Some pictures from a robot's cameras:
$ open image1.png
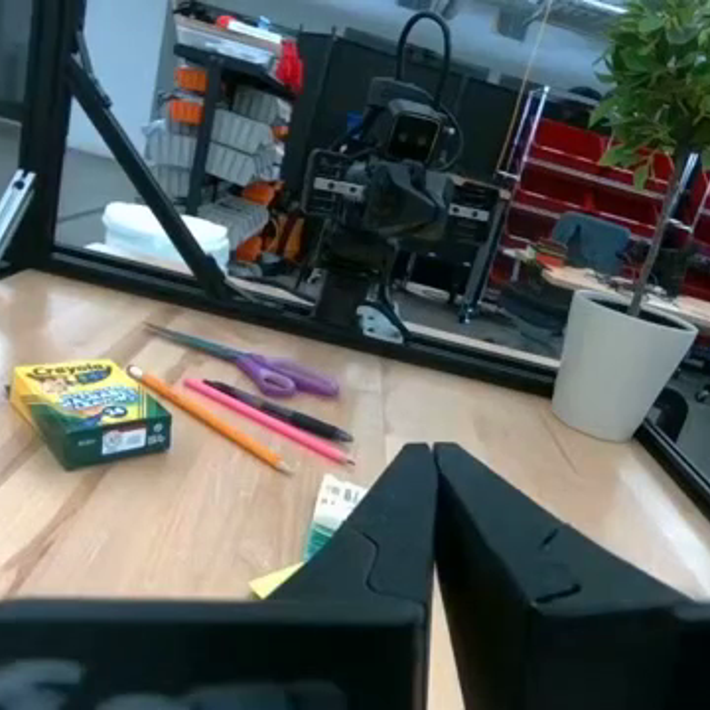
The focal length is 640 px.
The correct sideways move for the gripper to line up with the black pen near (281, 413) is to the left.
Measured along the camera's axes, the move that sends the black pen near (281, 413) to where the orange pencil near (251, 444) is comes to 0.01 metres to the left, 0.02 metres down and 0.06 metres back.
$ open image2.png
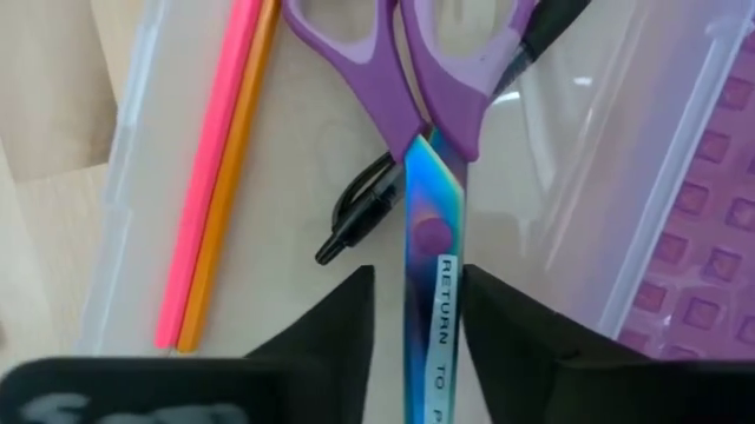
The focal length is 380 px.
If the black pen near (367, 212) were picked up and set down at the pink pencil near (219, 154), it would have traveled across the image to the left.
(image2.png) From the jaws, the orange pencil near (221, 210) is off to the left as seen in the photo.
